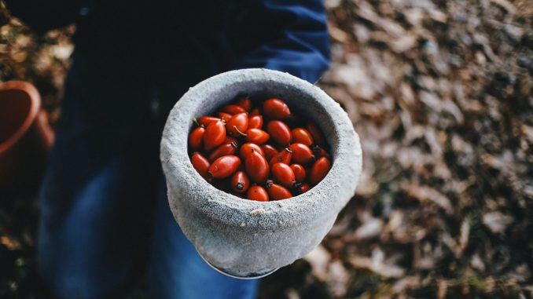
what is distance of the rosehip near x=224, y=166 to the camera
318 millimetres.
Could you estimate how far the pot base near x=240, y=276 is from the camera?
368 millimetres.
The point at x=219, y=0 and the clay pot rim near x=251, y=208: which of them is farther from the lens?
The point at x=219, y=0.
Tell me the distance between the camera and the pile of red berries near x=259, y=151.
329 millimetres.
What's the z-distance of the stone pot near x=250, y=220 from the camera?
306 millimetres.
